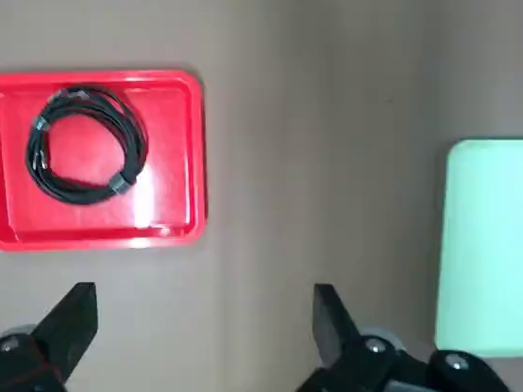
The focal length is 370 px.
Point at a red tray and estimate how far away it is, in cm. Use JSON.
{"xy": [159, 212], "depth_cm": 58.8}
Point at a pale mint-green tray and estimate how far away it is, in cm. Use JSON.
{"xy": [484, 280], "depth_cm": 62.7}
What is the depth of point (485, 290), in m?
0.629
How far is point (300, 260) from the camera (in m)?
0.607
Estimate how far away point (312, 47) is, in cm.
57.1
